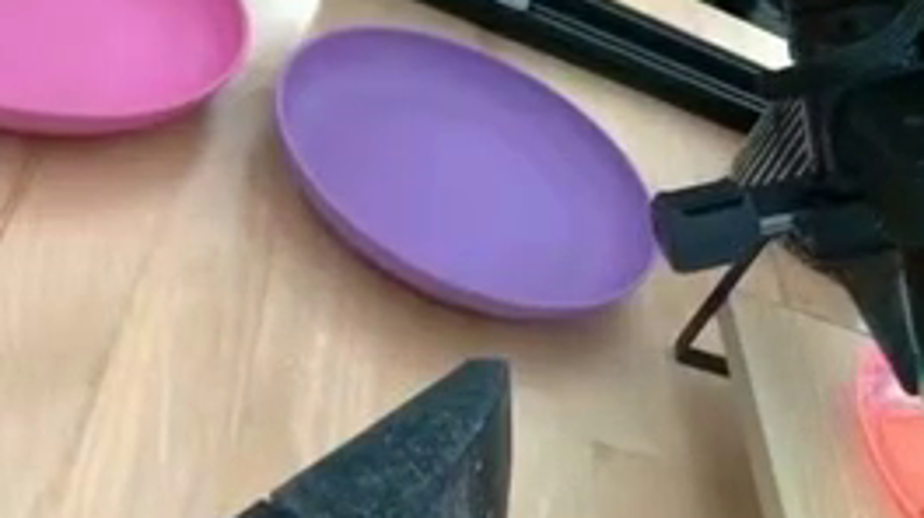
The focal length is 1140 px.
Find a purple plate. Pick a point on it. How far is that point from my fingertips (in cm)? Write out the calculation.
Where the fingertips would meet: pixel (719, 401), depth ≈ 10.9 cm
Purple plate: pixel (460, 169), depth ≈ 54.9 cm
Ahead = object depth - fingertip depth = 54.9 - 10.9 = 44.0 cm
Right of the fingertips ≈ -8.2 cm
Down from the fingertips ≈ -3.6 cm
Total distance = sqrt(ahead^2 + right^2 + down^2) = sqrt(44.0^2 + (-8.2)^2 + (-3.6)^2) = 44.9 cm
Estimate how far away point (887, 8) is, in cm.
39.4
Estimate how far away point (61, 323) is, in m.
0.379
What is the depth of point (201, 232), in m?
0.441
